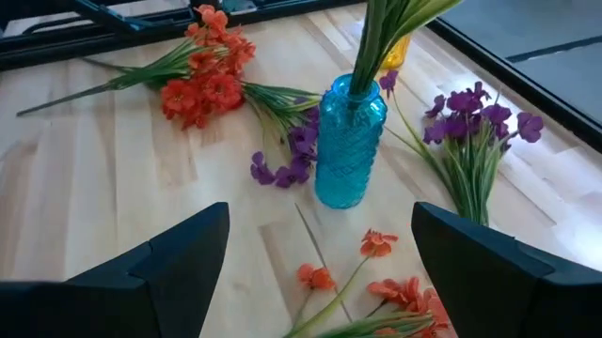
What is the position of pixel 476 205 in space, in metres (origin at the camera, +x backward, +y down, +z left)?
(-0.299, 0.039, -0.174)

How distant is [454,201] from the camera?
1.044 feet

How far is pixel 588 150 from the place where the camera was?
1.191 feet

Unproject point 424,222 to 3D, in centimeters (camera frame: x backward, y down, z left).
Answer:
(-9.9, 1.8, -4.0)

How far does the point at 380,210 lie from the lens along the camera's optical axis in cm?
31.4

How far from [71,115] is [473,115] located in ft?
1.678

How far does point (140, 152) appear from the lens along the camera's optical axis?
368 mm

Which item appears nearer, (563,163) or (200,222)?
(200,222)

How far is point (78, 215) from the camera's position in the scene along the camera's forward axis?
31.2cm

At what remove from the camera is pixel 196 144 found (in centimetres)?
37.6

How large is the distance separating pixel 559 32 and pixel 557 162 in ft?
8.925

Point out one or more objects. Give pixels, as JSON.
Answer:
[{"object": "teal textured glass vase", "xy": [350, 142]}]

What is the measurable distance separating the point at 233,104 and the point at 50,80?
302mm

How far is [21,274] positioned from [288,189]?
0.840 feet

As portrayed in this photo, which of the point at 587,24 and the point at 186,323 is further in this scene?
the point at 587,24

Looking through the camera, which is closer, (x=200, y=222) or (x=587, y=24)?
(x=200, y=222)

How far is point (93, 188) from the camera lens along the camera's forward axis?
33.4 cm

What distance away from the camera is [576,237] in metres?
0.293
